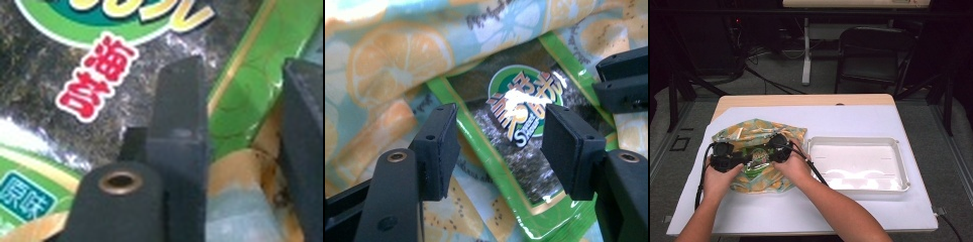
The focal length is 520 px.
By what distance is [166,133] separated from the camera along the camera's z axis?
76mm

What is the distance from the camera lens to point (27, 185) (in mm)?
112

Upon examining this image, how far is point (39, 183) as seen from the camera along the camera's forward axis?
112mm

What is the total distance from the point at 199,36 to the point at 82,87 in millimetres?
29

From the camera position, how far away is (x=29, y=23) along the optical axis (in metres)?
0.124

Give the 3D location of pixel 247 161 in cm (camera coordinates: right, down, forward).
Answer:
(1.5, 0.7, 9.0)

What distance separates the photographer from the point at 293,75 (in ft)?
0.294

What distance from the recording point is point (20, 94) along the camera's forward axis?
0.119 metres

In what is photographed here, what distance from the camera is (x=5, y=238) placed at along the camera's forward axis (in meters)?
0.107

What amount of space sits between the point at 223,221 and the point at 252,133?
0.019 metres

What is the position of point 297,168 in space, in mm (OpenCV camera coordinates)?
(22, 8, 83)

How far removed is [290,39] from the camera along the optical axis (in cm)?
11.3

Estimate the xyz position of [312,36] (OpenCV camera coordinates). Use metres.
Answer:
(0.034, -0.019, 0.113)

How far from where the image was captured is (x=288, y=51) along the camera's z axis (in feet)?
0.368

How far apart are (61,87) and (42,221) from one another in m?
0.030

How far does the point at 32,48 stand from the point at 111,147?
3.1 centimetres

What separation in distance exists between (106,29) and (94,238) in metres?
0.068
